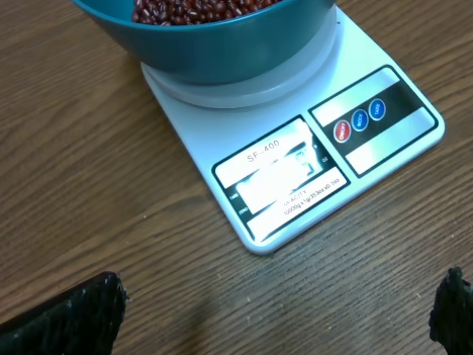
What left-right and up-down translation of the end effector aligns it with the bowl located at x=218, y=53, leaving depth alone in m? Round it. 0.03 meters to the left, then 0.06 meters up
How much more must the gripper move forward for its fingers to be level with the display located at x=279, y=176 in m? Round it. 0.11 meters
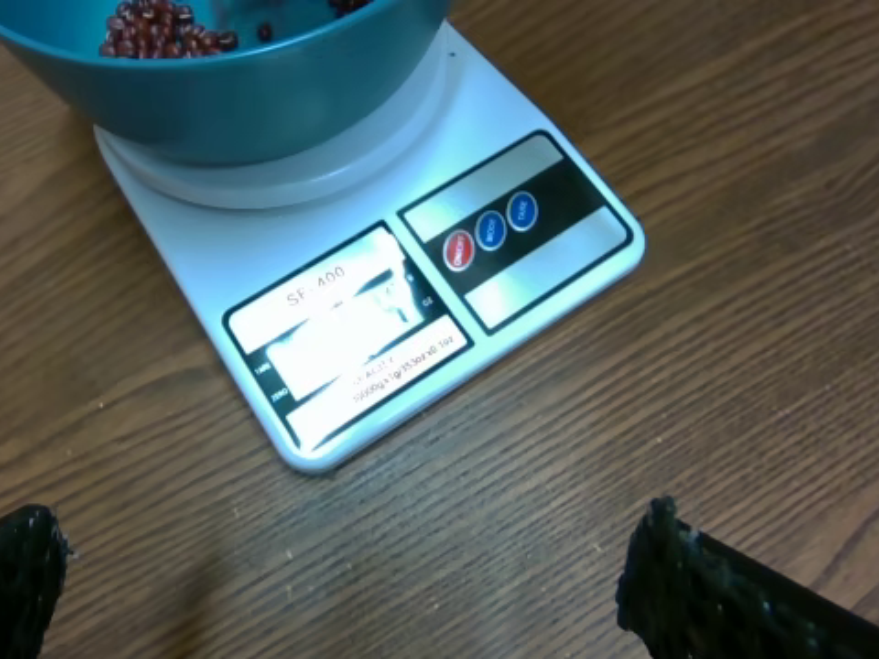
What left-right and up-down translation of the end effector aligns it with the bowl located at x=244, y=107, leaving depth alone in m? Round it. 0.03 meters to the left, then 0.06 meters up
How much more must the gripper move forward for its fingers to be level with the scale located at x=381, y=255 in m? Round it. 0.13 meters
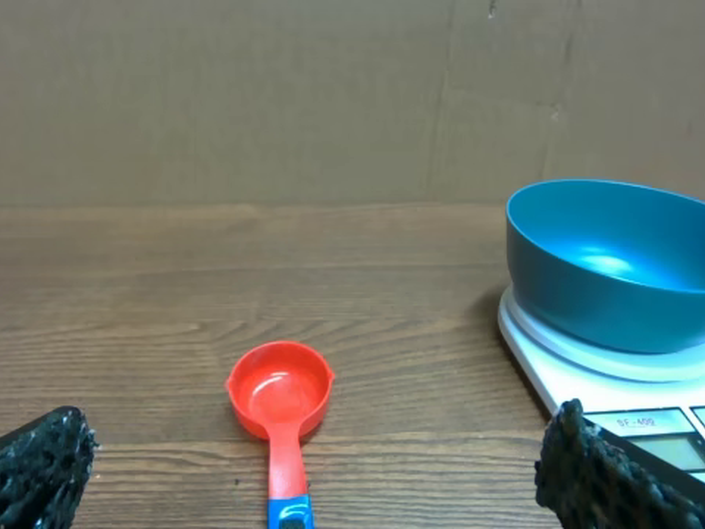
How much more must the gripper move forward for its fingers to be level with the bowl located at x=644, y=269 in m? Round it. 0.27 meters
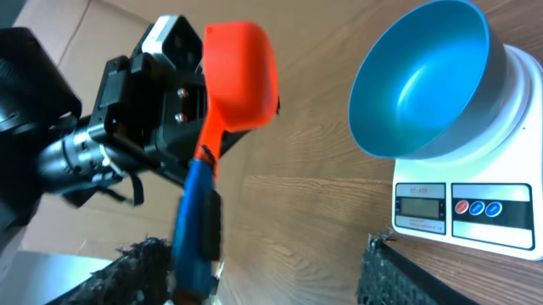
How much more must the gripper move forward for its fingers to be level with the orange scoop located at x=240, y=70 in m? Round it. 0.06 meters
